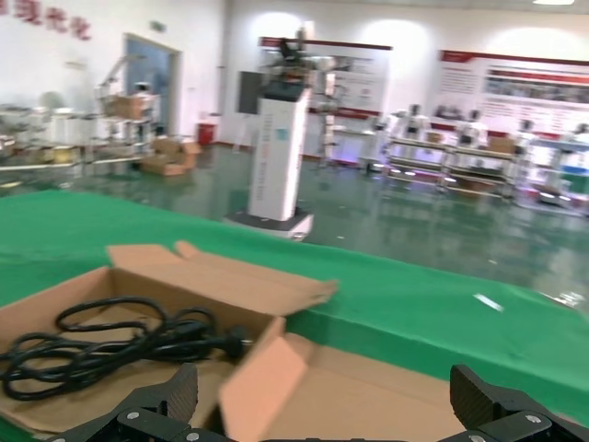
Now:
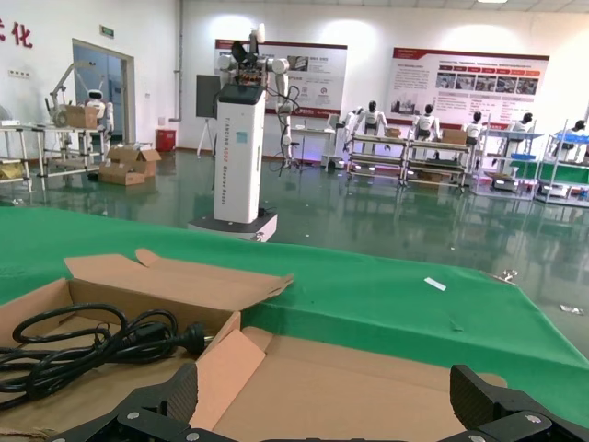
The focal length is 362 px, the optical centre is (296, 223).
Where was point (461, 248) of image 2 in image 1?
[500, 261]
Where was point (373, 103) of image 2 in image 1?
[415, 106]
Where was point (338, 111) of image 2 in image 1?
[379, 113]
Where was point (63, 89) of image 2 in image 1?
[115, 81]
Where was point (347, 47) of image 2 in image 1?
[392, 48]
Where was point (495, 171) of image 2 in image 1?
[543, 184]
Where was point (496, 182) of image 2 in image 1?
[543, 195]
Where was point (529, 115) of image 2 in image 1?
[583, 126]
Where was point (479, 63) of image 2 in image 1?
[533, 69]
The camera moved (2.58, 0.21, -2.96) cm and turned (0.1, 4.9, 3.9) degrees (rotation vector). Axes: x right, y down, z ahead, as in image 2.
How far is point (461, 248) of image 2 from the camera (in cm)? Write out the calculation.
Same point in image 1: (500, 261)
Lens distortion: small
Without the rotation = (500, 261) rotated by (-0.1, -4.9, -3.9) degrees = (463, 248)
Shift in x = 463 - 461 = 2 px, too small to triangulate
Estimated depth: about 330.9 cm
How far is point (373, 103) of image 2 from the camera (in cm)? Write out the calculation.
Same point in image 1: (415, 106)
Lens distortion: small
Without the rotation = (415, 106) rotated by (-0.1, -4.9, -3.9) degrees = (374, 103)
Shift in x = 374 - 373 = 1 px, too small to triangulate
Estimated depth: about 608.5 cm
